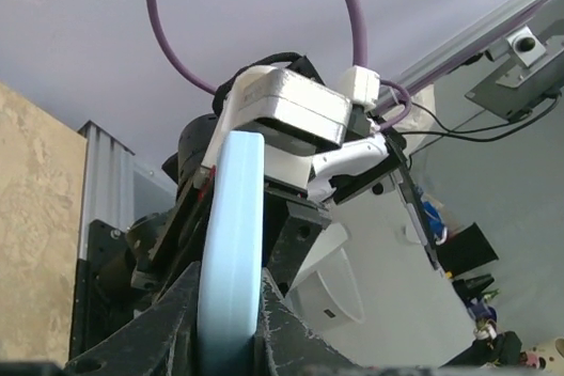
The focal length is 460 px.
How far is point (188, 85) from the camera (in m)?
0.730
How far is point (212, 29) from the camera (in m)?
0.668
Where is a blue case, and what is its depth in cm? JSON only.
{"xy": [230, 257], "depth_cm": 9.7}
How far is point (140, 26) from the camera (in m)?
0.647
